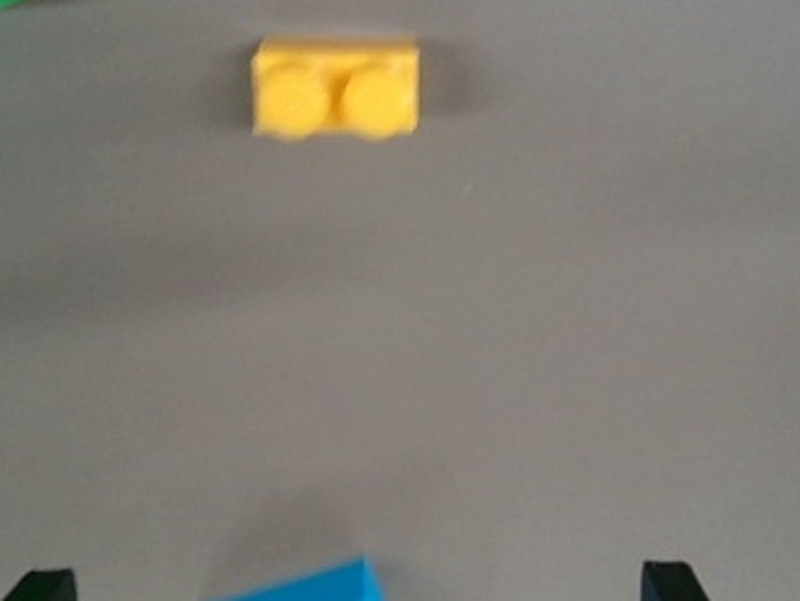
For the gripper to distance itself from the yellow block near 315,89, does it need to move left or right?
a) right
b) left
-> a
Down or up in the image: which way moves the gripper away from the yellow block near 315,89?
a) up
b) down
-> b
